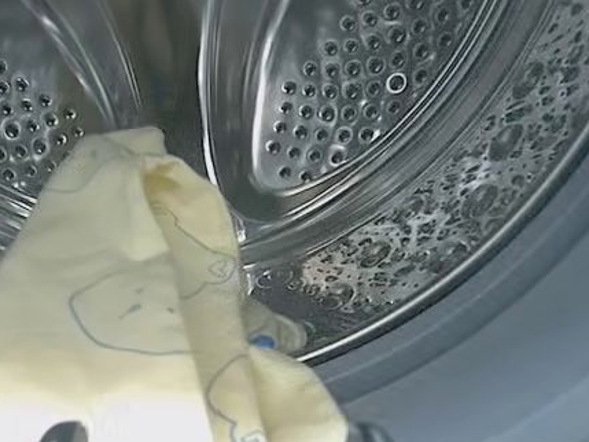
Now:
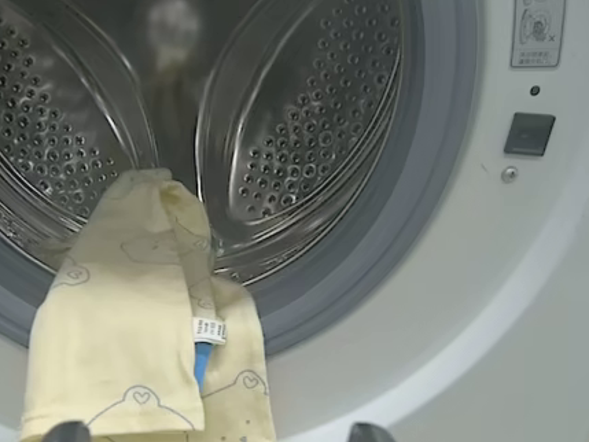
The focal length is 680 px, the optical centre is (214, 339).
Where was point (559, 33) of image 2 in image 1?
out of view
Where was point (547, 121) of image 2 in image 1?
out of view
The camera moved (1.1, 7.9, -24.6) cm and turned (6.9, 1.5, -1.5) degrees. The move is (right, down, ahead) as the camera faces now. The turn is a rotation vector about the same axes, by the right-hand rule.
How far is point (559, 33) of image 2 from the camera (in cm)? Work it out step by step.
Match in image 1: out of view, so can't triangulate
Depth by eye ≈ 33.3 cm
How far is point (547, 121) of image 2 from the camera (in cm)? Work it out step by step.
Match in image 1: out of view, so can't triangulate
Depth by eye ≈ 35.6 cm
